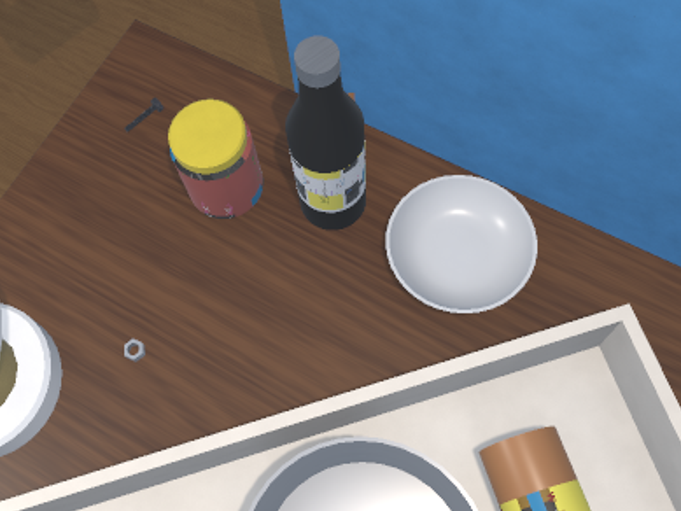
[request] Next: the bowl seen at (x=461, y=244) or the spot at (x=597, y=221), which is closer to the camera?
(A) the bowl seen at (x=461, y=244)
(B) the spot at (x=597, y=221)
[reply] (A) the bowl seen at (x=461, y=244)
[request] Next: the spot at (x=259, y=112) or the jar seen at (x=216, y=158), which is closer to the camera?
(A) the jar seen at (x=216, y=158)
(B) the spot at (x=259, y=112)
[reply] (A) the jar seen at (x=216, y=158)
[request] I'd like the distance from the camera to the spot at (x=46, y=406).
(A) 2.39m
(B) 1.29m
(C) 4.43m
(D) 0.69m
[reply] (D) 0.69m
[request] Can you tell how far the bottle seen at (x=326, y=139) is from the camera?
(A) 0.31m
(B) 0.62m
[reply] (B) 0.62m
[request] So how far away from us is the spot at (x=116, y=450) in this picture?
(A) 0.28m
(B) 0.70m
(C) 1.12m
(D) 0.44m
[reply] (B) 0.70m
